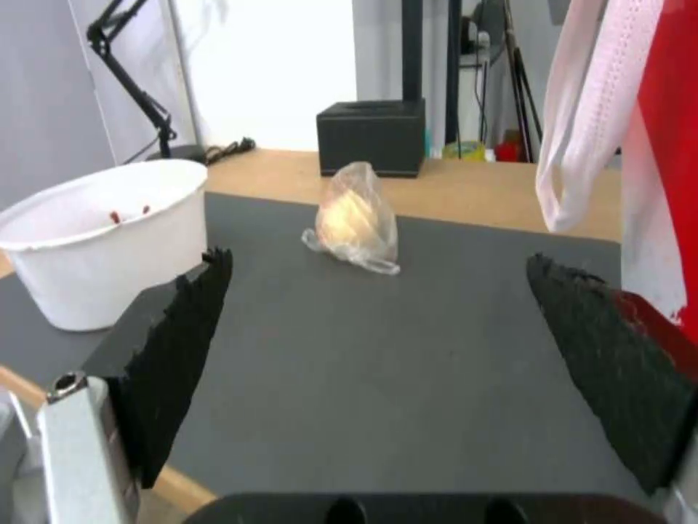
(1) Compute the depth of the loop handle at <581, 123> in camera coordinates. Answer in a sentence.
Solution: The z-distance from the camera to the loop handle at <581, 123> is 16.0 cm.
(2) Depth check: which is nearer the camera, pixel <559, 101> or pixel <222, 353>? Answer in a sentence.
Solution: In the depth comparison of pixel <559, 101> and pixel <222, 353>, the closer one is pixel <559, 101>.
(3) For the log: distance between the loop handle at <581, 123> and pixel <170, 239>? Answer in a sentence.
Solution: Going straight from the loop handle at <581, 123> to pixel <170, 239> covers 38.9 cm.
(4) Which lies at the greater depth: pixel <170, 239> or pixel <538, 60>? Answer in a sentence.
Solution: Checking pixel <170, 239> against pixel <538, 60>, the farther from the camera turns out to be pixel <538, 60>.
(5) Estimate how far from the lens pixel <94, 332> is. Answer in a sentence.
Solution: Pixel <94, 332> is at a depth of 40.3 cm.
(6) depth from camera for pixel <267, 87>
Answer in a sentence.
Solution: Measured from the camera, pixel <267, 87> is 92.5 cm away.
(7) What's the distance between pixel <357, 396> and pixel <222, 353>? Answer in a sentence.
Solution: Pixel <222, 353> lies at a distance from pixel <357, 396> of about 15.1 cm.
(8) Compute the norm of the vector from pixel <559, 101> to pixel <267, 87>. Answer in a sentence.
Solution: The straight-line distance between pixel <559, 101> and pixel <267, 87> is 82.1 cm.
